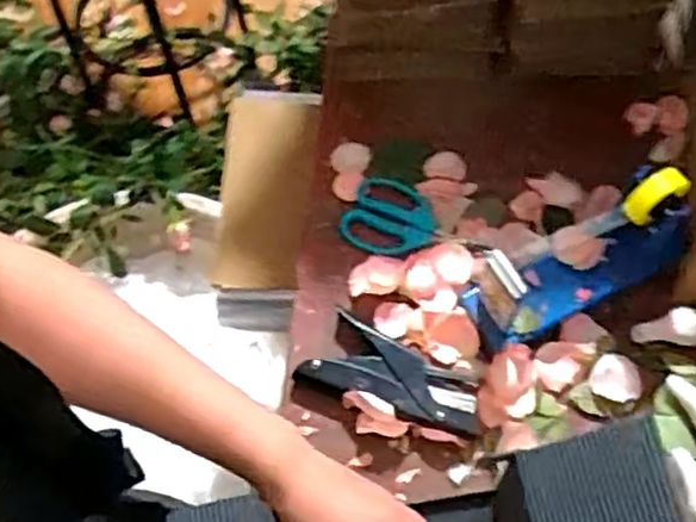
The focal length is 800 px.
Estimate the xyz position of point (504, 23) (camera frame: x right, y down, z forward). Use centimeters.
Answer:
(15.4, -23.3, 77.7)

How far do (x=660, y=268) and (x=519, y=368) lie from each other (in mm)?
152

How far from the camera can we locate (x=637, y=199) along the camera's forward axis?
62.1cm

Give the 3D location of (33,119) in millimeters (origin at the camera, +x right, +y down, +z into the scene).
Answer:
(-699, -315, 1827)

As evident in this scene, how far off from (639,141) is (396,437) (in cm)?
41.0

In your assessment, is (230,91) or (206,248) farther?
(230,91)

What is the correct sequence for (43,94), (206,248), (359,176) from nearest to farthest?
(359,176) < (206,248) < (43,94)

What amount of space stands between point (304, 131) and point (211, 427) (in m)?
0.46

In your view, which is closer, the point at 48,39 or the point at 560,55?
the point at 560,55

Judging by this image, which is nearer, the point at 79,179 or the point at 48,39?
the point at 79,179

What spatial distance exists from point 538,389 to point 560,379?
0.95 inches

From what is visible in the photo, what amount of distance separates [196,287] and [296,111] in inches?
24.16

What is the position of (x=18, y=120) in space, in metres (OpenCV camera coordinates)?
(-0.739, -0.315, 1.842)

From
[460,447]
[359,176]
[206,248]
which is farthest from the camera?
[206,248]

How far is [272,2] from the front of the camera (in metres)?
2.03

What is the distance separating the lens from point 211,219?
137.7 cm

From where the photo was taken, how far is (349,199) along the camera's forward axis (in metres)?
0.77

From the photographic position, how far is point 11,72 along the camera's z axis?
6.209 feet

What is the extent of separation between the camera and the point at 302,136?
2.963 feet

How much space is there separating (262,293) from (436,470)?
0.900 ft

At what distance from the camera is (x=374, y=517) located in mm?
542

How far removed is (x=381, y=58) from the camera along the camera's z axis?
814 millimetres

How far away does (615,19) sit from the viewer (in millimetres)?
752
